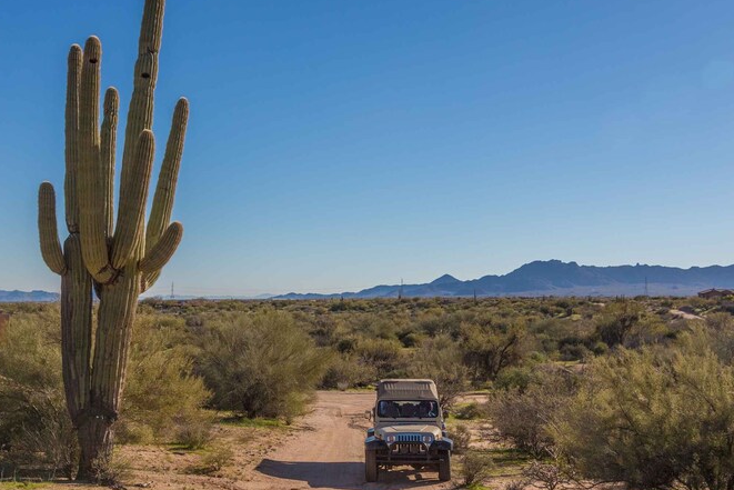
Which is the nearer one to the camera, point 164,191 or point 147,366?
point 164,191

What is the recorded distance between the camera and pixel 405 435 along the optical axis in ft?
41.0

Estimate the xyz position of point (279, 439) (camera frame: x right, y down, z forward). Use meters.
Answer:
(-2.33, 5.18, 17.86)

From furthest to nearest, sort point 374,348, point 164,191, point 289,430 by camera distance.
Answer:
1. point 374,348
2. point 289,430
3. point 164,191

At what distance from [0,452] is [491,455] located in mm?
10082

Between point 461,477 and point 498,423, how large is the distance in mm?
3758

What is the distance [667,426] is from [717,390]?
2.79 feet

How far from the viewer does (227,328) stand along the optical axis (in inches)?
922

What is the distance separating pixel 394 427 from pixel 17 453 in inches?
263

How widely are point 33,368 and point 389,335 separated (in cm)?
2980

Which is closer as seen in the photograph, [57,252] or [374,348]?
[57,252]

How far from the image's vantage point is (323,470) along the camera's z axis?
45.6 feet

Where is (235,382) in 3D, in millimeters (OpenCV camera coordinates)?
(-4092, 4315, 21038)

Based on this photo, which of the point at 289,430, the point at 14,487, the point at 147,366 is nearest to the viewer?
the point at 14,487

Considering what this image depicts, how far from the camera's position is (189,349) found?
2152 centimetres

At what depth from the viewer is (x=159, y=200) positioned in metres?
11.7

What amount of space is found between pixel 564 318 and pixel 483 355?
21.7m

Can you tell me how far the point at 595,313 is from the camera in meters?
44.2

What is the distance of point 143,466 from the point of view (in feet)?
41.9

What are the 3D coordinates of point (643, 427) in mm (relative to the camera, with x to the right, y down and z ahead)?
(3998, 2635, 9529)

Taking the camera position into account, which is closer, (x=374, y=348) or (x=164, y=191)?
(x=164, y=191)

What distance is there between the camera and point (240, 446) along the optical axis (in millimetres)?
16442

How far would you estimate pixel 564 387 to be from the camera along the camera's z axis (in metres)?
16.8
